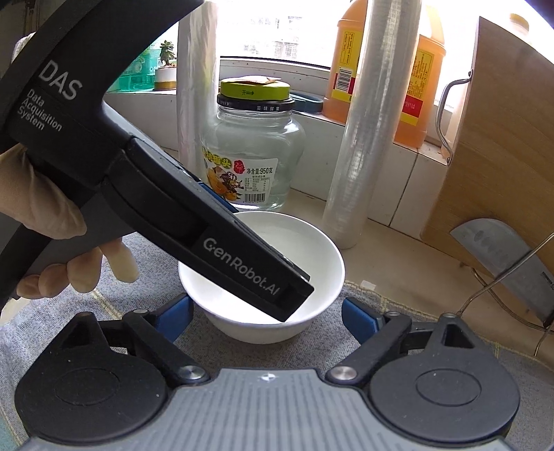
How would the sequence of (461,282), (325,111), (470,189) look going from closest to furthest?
(470,189) < (461,282) < (325,111)

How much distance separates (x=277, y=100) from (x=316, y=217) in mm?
146

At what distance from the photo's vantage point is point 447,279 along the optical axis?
24.6 cm

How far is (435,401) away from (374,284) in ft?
0.68

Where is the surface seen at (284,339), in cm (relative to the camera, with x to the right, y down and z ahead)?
(1.0, 6.7, 16.0)

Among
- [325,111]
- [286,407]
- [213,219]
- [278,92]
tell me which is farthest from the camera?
[325,111]

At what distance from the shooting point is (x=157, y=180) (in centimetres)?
6.6

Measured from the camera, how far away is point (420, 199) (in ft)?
0.89

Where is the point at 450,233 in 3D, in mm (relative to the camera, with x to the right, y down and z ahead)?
(163, -4, 189)

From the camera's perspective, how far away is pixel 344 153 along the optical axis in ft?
0.72

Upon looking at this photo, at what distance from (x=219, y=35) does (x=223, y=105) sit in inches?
4.30

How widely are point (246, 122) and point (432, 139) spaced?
0.28 meters

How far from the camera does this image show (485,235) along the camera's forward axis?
0.17 metres

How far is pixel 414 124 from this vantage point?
238mm

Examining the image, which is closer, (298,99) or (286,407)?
(286,407)

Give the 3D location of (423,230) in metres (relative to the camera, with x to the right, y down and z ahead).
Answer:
(0.141, -0.006, 0.204)

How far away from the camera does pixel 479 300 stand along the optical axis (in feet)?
0.72

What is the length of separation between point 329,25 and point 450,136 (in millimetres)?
285

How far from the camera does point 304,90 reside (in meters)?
0.38

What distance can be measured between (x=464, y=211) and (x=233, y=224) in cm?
20.9

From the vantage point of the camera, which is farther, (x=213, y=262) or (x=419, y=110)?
(x=419, y=110)

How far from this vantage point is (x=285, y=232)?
0.21 m

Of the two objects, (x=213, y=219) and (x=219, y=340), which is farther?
(x=219, y=340)
